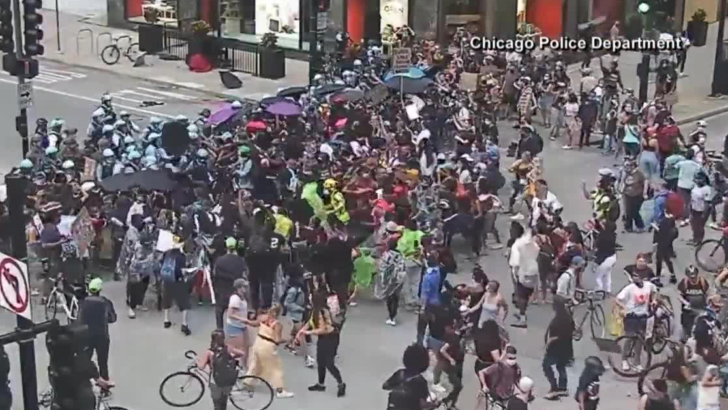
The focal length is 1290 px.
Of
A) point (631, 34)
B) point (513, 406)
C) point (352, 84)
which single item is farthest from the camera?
point (631, 34)

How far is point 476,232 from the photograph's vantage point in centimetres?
2199

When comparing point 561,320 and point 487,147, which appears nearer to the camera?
point 561,320

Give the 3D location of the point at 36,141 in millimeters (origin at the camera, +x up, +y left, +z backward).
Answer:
(1224, 6296, -24772)

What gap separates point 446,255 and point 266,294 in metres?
3.09

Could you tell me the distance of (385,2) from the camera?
1494 inches

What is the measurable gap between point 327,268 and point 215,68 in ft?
65.4

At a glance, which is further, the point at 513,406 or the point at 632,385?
the point at 632,385

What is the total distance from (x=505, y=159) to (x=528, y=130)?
285 centimetres

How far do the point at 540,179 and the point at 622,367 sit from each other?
5.84 meters

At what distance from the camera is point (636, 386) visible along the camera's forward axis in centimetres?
1757

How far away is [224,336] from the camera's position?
52.9 feet

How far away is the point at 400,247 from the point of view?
19.7m

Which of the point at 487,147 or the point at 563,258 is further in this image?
the point at 487,147

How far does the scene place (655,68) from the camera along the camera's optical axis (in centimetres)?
3527

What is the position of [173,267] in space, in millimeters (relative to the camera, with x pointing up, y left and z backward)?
(-920, 2808, -19001)

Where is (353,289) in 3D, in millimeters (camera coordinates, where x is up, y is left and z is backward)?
(-1329, 169, -20240)

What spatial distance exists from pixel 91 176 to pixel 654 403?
12.4 m

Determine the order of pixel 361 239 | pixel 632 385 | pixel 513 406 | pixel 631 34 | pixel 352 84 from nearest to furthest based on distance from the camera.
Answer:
pixel 513 406, pixel 632 385, pixel 361 239, pixel 352 84, pixel 631 34

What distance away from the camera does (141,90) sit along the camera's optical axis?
35.4 meters

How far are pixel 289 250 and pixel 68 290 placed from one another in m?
3.62

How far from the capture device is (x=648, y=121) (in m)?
27.3

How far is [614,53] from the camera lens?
37932mm
